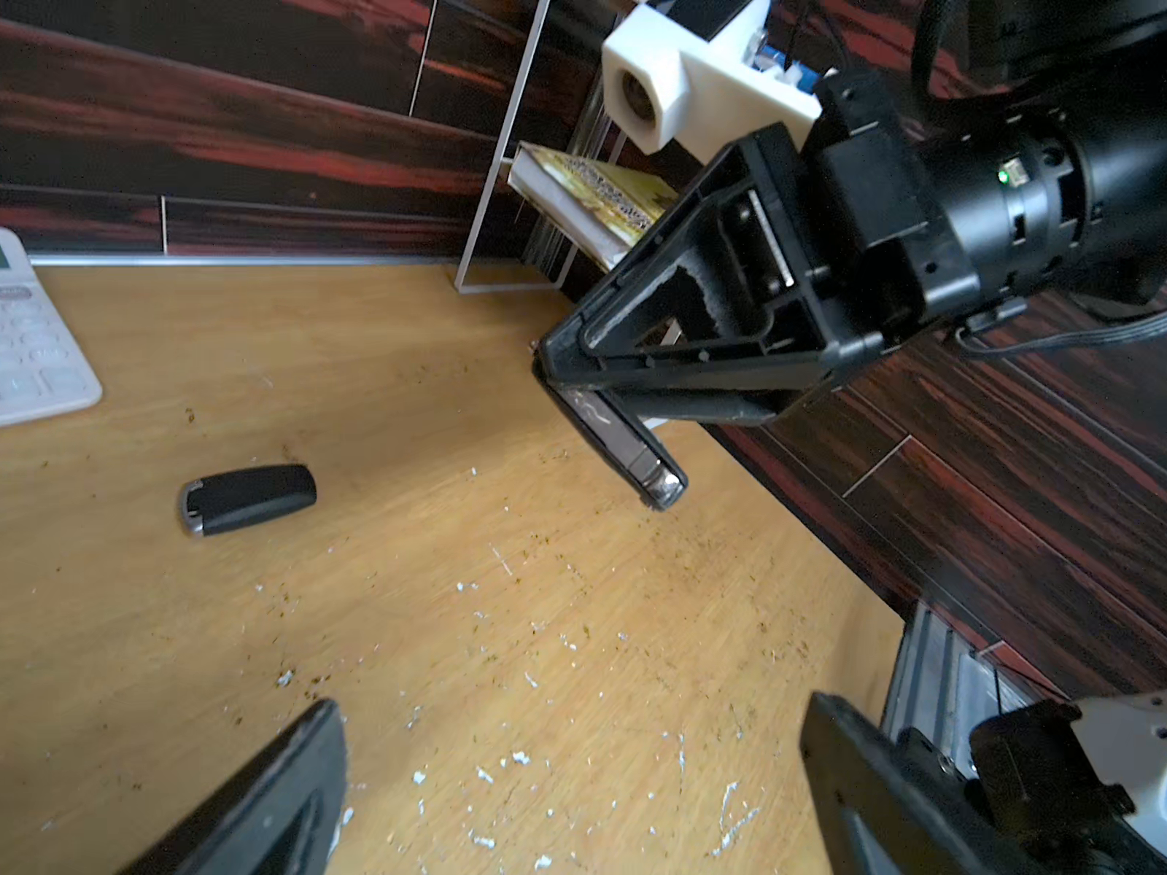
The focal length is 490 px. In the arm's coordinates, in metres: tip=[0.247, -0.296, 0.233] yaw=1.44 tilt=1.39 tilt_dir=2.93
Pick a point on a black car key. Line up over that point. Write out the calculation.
Black car key: pixel (246, 496)
Spot straight below the gripper: below the picture
Error right in the picture ≈ -0.140 m
Error up in the picture ≈ 0.189 m
Picture right, in the arm's axes = (cos(yaw), sin(yaw)) = (cos(1.44), sin(1.44)) = (0.130, 0.991)
Picture up, in the arm's axes = (-sin(yaw), cos(yaw)) = (-0.991, 0.130)
Move = error right × picture right + error up × picture up = -0.140 × (0.130, 0.991) + 0.189 × (-0.991, 0.130) = (-0.205, -0.114) m
Goal = tip + move = (0.247, -0.296) + (-0.205, -0.114) = (0.042, -0.410) m
Distance to move = √((-0.205)² + (-0.114)²) = 0.235 m
Lined up before the move (within 0.02 m)? 0.235 ≥ 0.02, so no
